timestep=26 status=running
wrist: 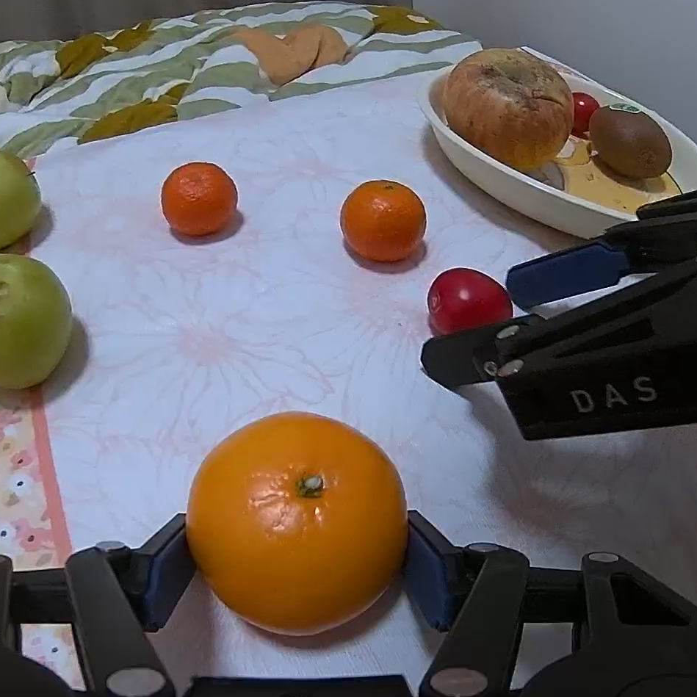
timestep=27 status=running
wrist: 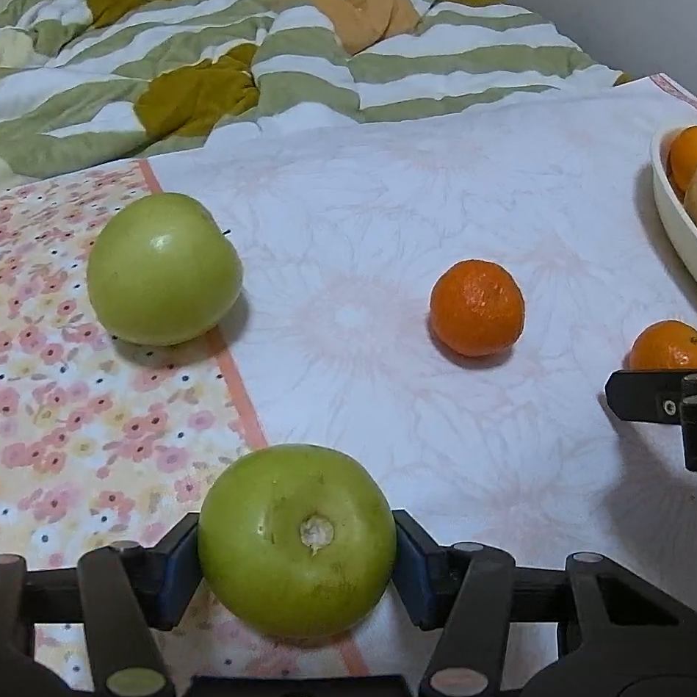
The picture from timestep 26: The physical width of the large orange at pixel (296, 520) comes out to 0.054 m.
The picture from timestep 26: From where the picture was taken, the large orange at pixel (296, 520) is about 0.119 m away.
